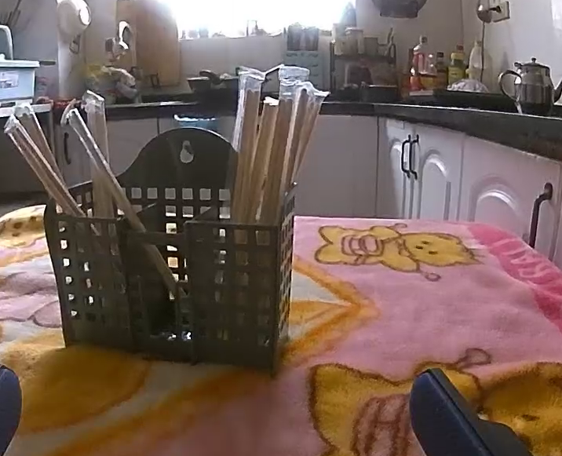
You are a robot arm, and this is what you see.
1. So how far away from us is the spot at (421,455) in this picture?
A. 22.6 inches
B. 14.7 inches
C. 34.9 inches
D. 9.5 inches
D
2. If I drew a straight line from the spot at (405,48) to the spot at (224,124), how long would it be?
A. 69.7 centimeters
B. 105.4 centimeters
B
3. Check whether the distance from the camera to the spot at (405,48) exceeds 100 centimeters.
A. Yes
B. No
A
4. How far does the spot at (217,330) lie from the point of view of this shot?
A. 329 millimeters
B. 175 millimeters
A
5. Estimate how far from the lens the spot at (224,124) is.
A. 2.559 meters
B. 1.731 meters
B
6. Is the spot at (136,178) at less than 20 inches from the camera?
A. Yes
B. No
A
